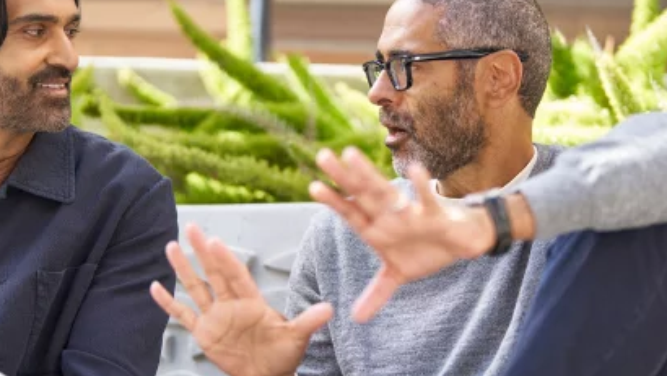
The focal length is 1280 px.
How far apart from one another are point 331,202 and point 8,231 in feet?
2.26

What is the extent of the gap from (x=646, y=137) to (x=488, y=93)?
2.06ft

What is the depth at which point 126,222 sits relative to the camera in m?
1.95

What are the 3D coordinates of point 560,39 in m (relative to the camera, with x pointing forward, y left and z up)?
(3.09, -0.55, 0.36)

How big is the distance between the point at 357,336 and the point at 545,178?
23.6 inches

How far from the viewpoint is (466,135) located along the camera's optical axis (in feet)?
6.79

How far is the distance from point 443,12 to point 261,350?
70 cm

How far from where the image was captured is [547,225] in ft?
4.60

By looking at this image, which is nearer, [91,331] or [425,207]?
[425,207]

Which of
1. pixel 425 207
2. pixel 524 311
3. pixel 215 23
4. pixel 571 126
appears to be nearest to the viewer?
pixel 425 207

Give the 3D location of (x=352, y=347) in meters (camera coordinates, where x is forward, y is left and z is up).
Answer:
(1.94, -0.03, -0.24)

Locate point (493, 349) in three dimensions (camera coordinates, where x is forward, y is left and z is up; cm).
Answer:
(185, -23, -23)

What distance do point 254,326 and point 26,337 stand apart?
0.40 meters

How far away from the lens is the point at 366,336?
195cm

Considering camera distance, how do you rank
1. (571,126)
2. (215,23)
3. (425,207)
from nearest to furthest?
(425,207)
(571,126)
(215,23)

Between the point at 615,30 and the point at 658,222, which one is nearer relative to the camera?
the point at 658,222

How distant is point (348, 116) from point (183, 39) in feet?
3.75

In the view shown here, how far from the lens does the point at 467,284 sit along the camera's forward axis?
1912mm

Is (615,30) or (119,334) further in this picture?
(615,30)

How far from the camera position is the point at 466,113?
2067 millimetres

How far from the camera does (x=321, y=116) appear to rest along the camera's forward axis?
3.04 metres

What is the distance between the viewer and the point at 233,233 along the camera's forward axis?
248cm

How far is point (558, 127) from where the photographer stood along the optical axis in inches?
107
